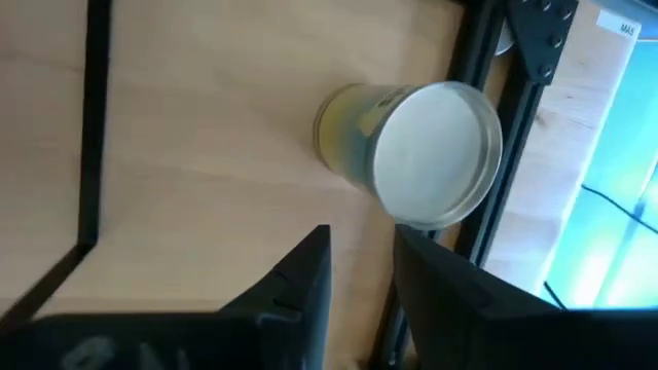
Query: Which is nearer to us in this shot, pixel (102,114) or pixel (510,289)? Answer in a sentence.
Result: In the comparison between pixel (102,114) and pixel (510,289), the closer to the camera is pixel (510,289).
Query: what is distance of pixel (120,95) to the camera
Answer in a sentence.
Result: The z-distance from the camera to pixel (120,95) is 189 mm.
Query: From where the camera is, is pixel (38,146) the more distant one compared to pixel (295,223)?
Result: No
